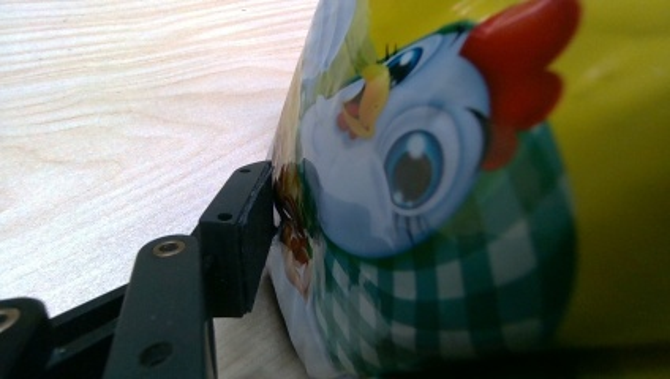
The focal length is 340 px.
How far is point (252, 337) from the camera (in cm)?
10.1
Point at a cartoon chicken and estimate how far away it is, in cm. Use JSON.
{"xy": [433, 187], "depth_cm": 5.1}
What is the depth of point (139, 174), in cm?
12.0
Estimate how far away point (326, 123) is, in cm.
7.2
